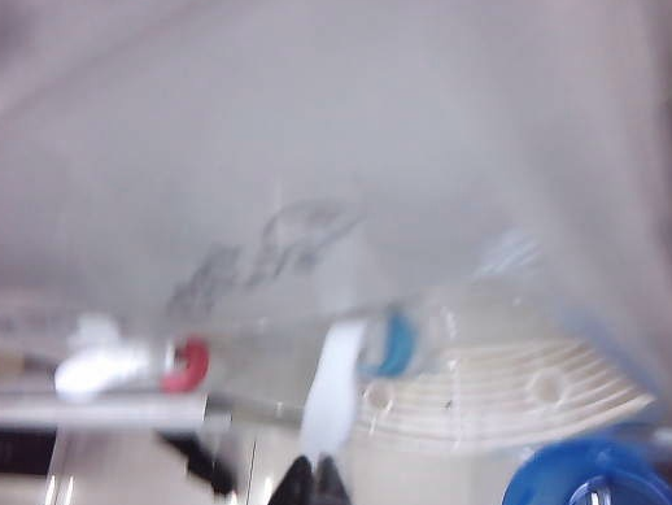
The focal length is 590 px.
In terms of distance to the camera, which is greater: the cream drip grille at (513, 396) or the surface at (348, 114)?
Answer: The cream drip grille at (513, 396) sits farther back.
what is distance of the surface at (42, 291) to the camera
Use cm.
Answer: Roughly 17.9 cm.
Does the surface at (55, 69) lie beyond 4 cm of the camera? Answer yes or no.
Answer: yes
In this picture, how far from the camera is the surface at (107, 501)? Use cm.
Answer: 141.8 cm or so.
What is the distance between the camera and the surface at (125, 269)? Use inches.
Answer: It's roughly 6.2 in from the lens.
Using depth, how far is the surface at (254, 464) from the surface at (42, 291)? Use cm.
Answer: I'd say 111.6 cm.
